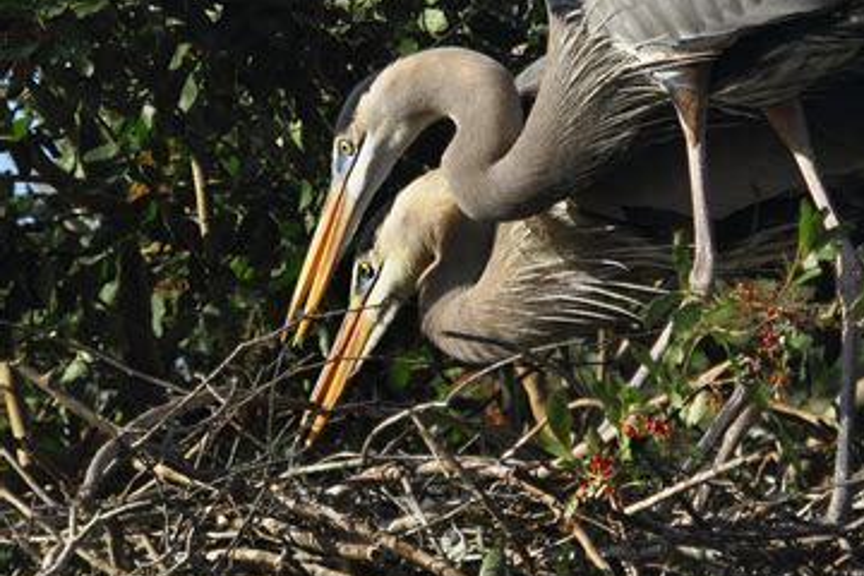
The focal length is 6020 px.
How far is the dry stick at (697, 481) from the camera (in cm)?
1113.3
